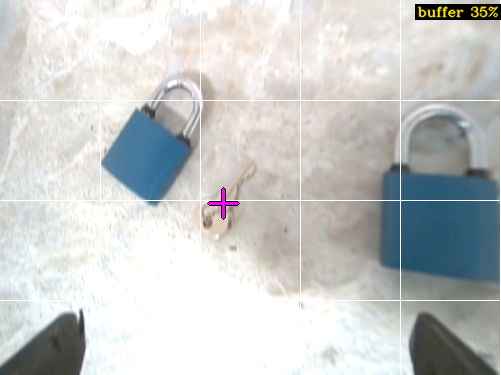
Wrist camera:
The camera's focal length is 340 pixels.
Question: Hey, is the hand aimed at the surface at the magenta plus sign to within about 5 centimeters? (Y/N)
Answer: Y

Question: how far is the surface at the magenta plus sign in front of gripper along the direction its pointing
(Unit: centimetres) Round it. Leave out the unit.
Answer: 8

